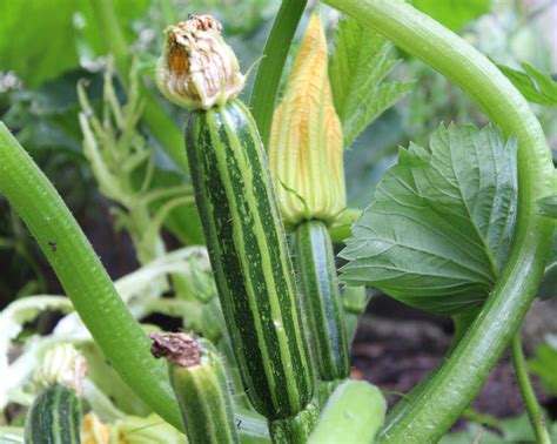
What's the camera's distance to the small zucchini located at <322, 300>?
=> 59.4 cm
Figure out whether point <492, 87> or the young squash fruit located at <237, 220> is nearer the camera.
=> The young squash fruit located at <237, 220>
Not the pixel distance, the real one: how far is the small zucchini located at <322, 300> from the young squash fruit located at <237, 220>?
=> 10.6 cm
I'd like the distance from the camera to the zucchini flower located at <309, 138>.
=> 63.5 cm
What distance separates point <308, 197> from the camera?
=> 61.9 cm
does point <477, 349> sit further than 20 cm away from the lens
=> Yes
